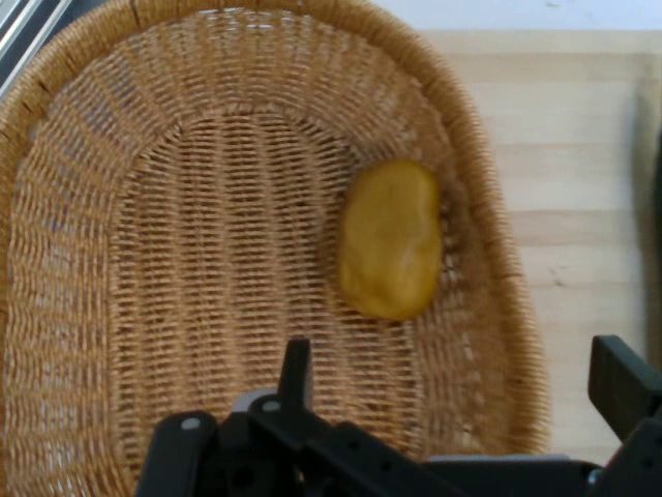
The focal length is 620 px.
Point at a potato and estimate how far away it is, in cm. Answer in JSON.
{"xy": [392, 238], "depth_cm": 32.4}
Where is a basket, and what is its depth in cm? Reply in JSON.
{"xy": [72, 260], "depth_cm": 36.1}
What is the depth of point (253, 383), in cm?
35.0
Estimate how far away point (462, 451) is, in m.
0.330
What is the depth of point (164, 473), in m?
0.106
